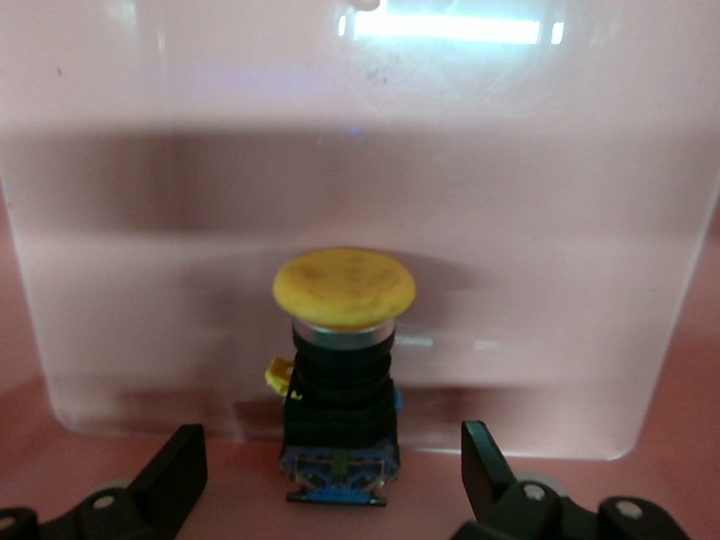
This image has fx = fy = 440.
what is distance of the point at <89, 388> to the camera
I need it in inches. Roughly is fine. 7 inches
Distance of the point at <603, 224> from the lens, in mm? 139 millimeters
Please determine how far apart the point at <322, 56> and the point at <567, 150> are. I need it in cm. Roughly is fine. 8 centimeters
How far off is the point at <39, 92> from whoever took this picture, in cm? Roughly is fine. 13 centimeters
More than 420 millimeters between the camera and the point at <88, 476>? no
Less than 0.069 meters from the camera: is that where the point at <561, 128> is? no
